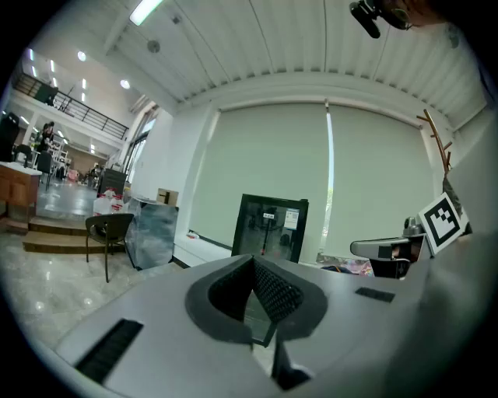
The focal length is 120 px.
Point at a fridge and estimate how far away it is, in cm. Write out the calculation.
Location: (271, 229)
Opposite edges: (237, 223), (303, 231)
Apparent size = sqrt((303 - 237)**2 + (231 - 223)**2) = 66 px
Actual size ~ 37.4 cm
Depth = focal length * actual size / apparent size = 120 * 37.4 / 66 = 68.0 cm
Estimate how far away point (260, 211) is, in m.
0.660
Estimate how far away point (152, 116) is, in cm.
351.2
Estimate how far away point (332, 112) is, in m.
1.184
